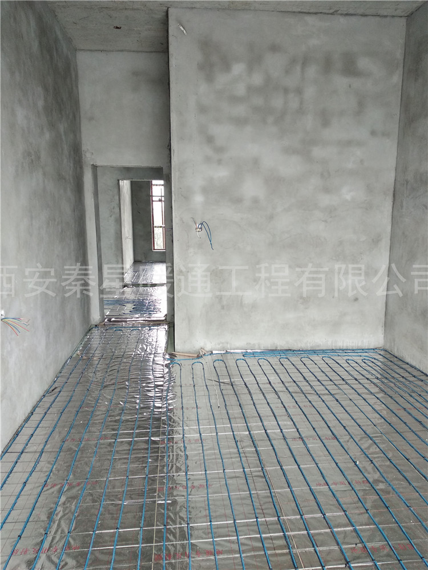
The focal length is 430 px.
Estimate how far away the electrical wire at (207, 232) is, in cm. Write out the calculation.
Opposite edges: (202, 221), (211, 249)
Real span ≈ 30.2 cm
Apparent span = √((211 − 202)² + (249 − 221)²) = 29 px
Depth = focal length × real span / apparent span = 430 × 30.2 / 29 = 447.8 cm
